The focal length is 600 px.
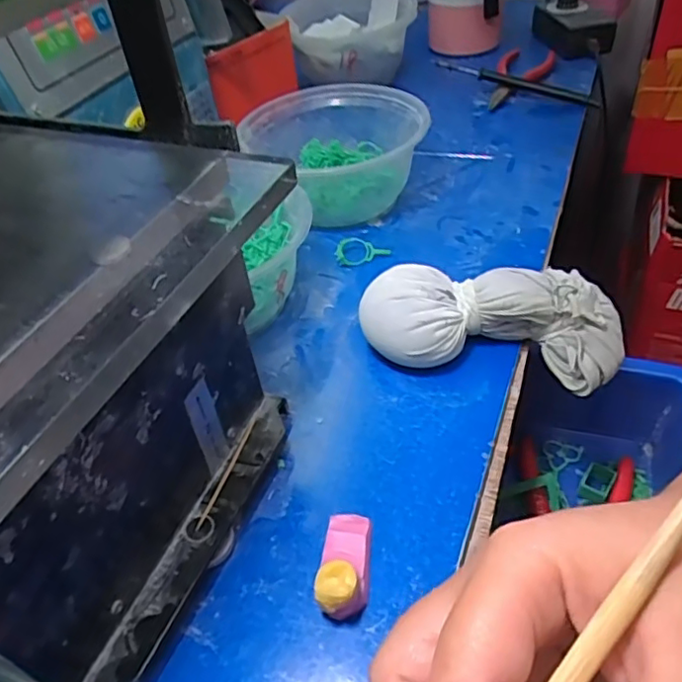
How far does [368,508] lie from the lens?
0.889 ft

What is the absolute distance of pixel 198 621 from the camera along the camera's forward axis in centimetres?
24.3

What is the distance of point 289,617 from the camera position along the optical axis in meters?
0.241

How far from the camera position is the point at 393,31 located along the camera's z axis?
0.589 metres

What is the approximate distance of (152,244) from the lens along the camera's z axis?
0.163 meters

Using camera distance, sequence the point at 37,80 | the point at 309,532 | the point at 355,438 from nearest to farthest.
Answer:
the point at 309,532 → the point at 355,438 → the point at 37,80

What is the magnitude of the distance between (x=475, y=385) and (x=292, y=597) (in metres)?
0.141

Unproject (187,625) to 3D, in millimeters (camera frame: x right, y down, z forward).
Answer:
(-62, 115, 243)

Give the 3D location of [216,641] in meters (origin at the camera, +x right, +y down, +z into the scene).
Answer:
(-0.049, 0.119, 0.237)

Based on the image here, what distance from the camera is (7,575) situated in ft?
0.547

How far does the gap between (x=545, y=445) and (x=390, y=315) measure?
7.84 inches

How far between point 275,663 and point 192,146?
193 millimetres

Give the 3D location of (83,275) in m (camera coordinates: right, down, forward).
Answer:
(-0.068, -0.017, 0.158)

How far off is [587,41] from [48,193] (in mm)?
574

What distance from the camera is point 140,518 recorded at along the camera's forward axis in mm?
229

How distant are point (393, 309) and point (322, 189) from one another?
0.134 metres

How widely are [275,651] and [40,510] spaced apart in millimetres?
111

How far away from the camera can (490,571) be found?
14.6 cm

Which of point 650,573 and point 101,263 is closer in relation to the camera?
point 650,573

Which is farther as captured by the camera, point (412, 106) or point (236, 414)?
point (412, 106)

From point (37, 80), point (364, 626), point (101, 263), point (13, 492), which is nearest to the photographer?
point (13, 492)

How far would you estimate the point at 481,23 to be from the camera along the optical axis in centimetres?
62.2

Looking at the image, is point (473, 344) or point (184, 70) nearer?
point (473, 344)
